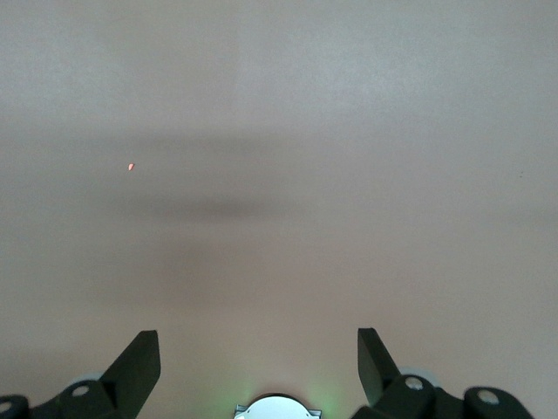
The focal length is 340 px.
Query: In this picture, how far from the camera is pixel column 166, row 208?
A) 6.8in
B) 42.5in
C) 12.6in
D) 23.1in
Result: D) 23.1in
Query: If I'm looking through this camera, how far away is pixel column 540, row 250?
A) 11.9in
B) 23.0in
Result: B) 23.0in
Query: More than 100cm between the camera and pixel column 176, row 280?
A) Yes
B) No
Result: B) No
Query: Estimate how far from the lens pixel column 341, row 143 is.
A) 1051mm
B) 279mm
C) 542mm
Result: C) 542mm
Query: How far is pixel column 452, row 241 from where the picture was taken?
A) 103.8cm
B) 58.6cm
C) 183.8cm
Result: B) 58.6cm
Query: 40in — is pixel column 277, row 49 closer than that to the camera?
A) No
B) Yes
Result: B) Yes
